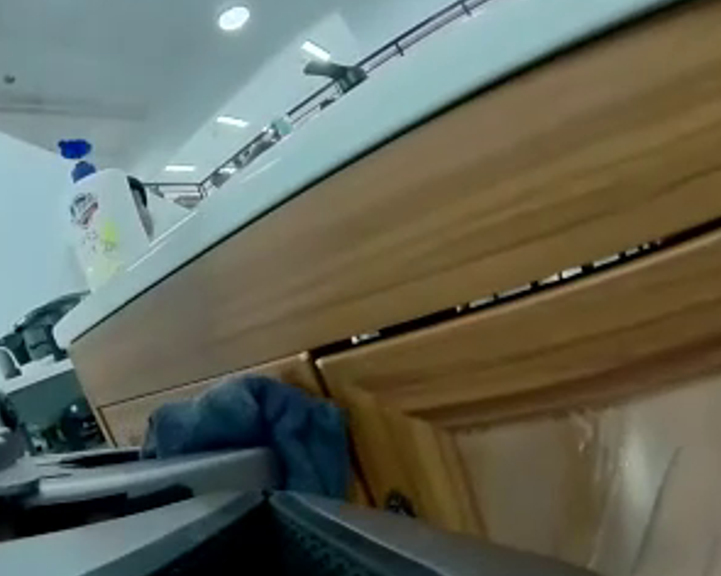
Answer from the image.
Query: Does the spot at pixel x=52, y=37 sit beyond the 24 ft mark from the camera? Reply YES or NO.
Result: NO
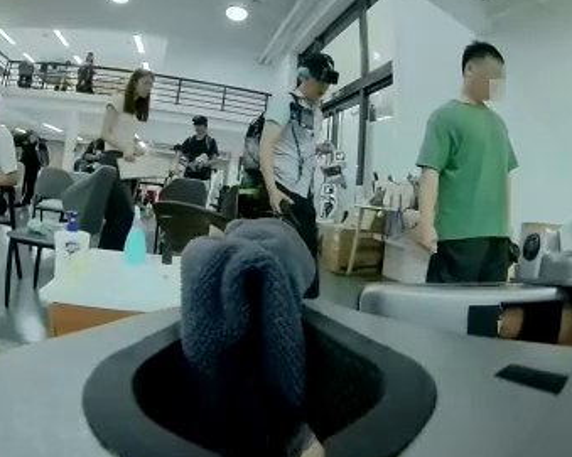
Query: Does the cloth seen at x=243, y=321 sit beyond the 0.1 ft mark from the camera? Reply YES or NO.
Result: YES
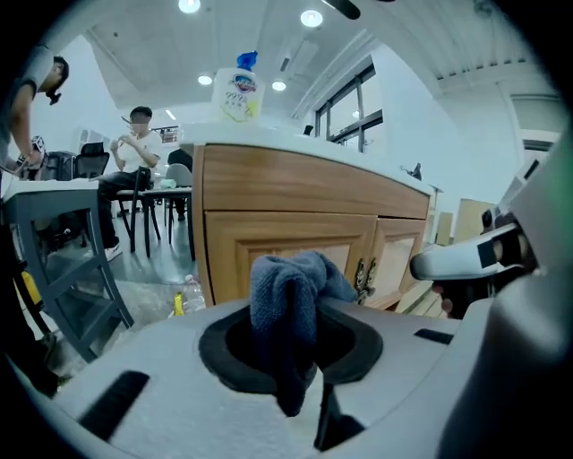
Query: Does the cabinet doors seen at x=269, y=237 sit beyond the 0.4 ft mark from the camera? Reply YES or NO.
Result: YES
